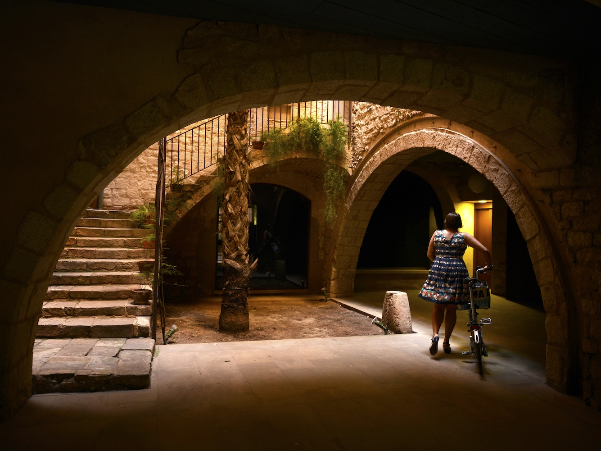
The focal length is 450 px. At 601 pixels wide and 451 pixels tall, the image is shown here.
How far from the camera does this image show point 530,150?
3505mm

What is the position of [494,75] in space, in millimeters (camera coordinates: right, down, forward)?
(1333, -1025, 3094)

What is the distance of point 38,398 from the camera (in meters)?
2.98

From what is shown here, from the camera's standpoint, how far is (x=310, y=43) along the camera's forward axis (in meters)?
2.77

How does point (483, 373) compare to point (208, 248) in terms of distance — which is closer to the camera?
point (483, 373)

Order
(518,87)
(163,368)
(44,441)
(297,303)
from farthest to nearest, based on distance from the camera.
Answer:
1. (297,303)
2. (163,368)
3. (518,87)
4. (44,441)

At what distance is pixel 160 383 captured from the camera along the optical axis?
11.1 ft

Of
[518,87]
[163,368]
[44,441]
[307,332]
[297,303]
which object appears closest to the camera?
[44,441]

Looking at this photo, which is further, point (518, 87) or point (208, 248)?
point (208, 248)

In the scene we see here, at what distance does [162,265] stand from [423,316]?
154 inches

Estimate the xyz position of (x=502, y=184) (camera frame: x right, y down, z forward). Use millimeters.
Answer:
(1974, -396, 4409)

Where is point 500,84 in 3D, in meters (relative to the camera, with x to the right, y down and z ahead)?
(1.38, -0.97, 3.10)

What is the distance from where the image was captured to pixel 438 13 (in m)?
2.48

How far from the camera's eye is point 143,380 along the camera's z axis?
10.7 ft

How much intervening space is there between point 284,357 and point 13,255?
2487mm

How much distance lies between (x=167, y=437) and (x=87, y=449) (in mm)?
416

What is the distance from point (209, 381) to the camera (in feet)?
11.4

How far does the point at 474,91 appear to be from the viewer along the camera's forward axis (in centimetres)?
305

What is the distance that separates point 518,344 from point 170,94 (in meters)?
4.59

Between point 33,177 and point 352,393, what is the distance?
2.54 m

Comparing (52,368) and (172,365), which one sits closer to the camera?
(52,368)

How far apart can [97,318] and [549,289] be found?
163 inches

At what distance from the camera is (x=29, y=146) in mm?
2464
